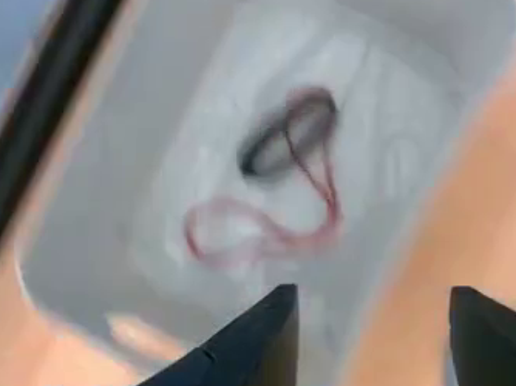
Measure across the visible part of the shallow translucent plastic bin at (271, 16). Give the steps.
True span: about 15.7 cm
Edges: (116, 62), (415, 221)
Span in pixels = sqrt((415 - 116)^2 + (221 - 62)^2) = 339 px
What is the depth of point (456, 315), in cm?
10.3
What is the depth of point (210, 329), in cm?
26.8
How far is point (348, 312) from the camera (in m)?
0.263
